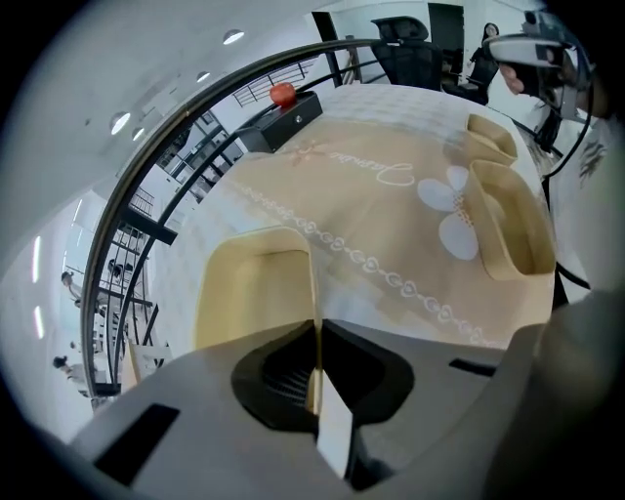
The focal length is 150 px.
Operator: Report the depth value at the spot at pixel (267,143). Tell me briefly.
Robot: The depth is 324mm.
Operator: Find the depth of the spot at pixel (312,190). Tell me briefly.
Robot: 246mm.
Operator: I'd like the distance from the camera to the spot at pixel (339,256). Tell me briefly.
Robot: Somewhere near 185mm.
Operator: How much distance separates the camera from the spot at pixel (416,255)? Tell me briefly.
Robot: Looks like 154mm.
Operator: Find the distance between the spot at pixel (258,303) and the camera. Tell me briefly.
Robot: Somewhere near 155mm.
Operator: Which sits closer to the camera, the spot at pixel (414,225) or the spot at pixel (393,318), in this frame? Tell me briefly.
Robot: That's the spot at pixel (393,318).
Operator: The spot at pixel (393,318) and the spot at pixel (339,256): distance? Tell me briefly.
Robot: ~96mm
